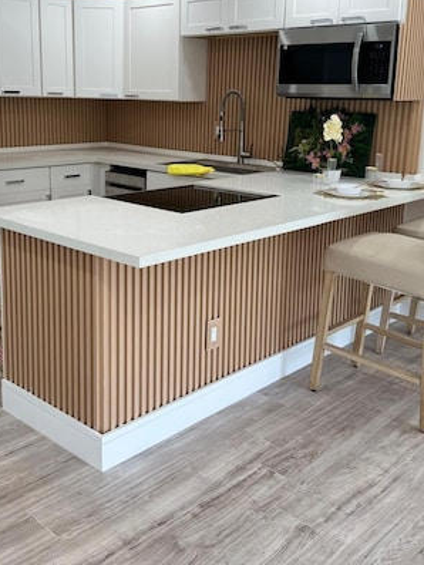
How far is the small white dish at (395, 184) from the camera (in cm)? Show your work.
Edges: (374, 183), (423, 186)
Actual size ≈ 27.6 cm
Size in pixels = √((423 - 374)² + (186 - 183)²) = 49 px
Focal length ≈ 630 px
Depth = focal length · actual size / size in pixels = 630 · 27.6 / 49 = 354.9 cm
